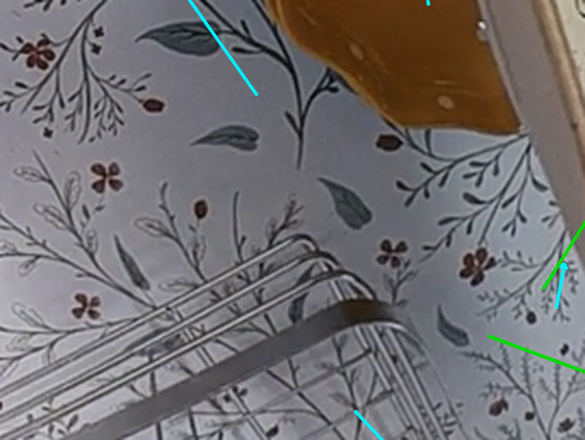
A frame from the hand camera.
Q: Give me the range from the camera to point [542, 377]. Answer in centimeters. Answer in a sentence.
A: The estimated depth of point [542, 377] from the camera is 39.3 centimeters.
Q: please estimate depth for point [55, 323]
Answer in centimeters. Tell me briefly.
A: The picture puts point [55, 323] at a depth of 31.9 centimeters.
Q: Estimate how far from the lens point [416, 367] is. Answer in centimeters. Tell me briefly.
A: The distance between the lens and point [416, 367] is 37.1 centimeters.
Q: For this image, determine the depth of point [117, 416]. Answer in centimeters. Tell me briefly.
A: Point [117, 416] lies at roughly 21.9 centimeters from the camera.
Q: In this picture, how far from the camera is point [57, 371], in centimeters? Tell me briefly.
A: The picture puts point [57, 371] at a depth of 33.0 centimeters.
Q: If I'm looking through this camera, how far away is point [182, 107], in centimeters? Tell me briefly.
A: Point [182, 107] lies at roughly 28.9 centimeters from the camera.
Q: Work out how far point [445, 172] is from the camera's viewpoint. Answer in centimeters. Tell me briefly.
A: Point [445, 172] sits 32.4 centimeters from the camera.
